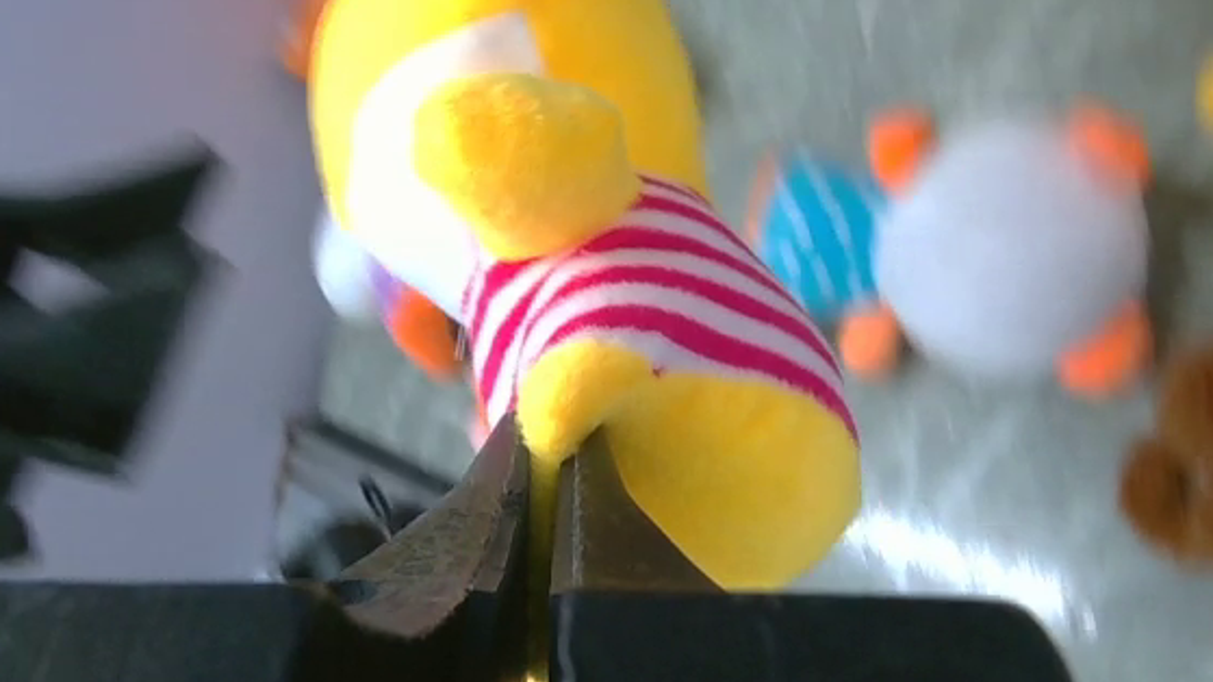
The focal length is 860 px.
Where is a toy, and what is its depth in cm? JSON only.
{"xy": [1003, 235], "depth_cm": 35.4}
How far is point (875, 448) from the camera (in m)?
0.468
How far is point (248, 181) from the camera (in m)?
0.800
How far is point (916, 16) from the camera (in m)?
0.470
